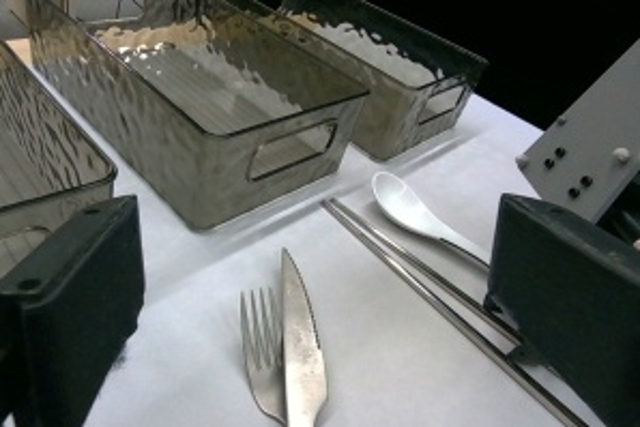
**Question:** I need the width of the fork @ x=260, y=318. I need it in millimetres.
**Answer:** My estimate is 20 mm.

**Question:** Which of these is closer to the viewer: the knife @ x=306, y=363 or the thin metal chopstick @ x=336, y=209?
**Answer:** Going with the knife.

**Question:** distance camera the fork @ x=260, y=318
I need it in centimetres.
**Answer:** The depth is 26.1 cm.

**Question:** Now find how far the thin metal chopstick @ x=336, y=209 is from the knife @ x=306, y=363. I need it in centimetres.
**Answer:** approx 14.3 cm

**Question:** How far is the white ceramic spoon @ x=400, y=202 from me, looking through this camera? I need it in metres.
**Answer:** The camera is 0.354 m from the white ceramic spoon @ x=400, y=202.

